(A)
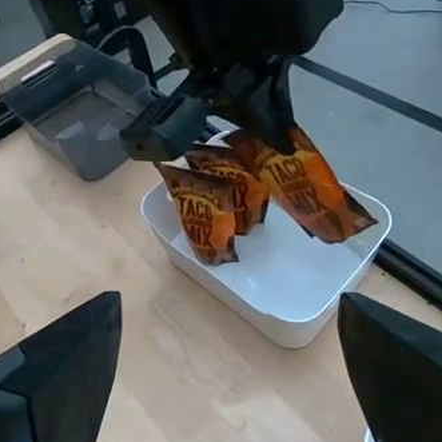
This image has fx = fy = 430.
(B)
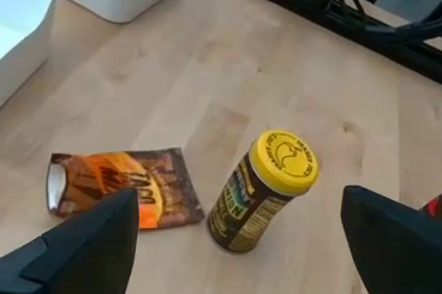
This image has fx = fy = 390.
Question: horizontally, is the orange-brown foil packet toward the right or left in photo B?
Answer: left

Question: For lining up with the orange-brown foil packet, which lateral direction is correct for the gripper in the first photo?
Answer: right

